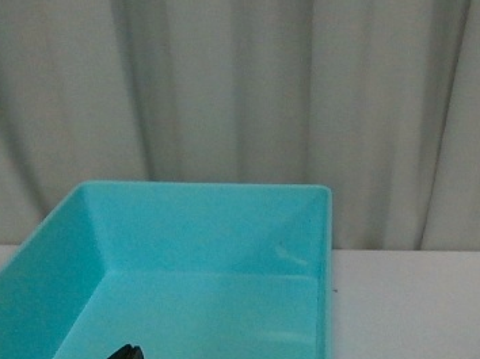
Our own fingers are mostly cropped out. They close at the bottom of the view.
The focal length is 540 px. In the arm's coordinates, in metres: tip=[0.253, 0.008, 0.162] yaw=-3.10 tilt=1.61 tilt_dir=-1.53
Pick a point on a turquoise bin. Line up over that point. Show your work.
Turquoise bin: pixel (76, 350)
Spot straight below the gripper: below the picture
Error right in the picture ≈ -0.201 m
Error up in the picture ≈ 0.286 m
Picture right, in the arm's axes = (cos(yaw), sin(yaw)) = (cos(-3.10), sin(-3.10)) = (-0.999, -0.042)
Picture up, in the arm's axes = (-sin(yaw), cos(yaw)) = (0.042, -0.999)
Move = error right × picture right + error up × picture up = -0.201 × (-0.999, -0.042) + 0.286 × (0.042, -0.999) = (0.213, -0.277) m
Target = tip + move = (0.253, 0.008) + (0.213, -0.277) = (0.466, -0.269) m
Length of the move = √(0.213² + (-0.277)²) = 0.349 m
Lined up to begin with (within 0.02 m)? 0.349 ≥ 0.02, so no
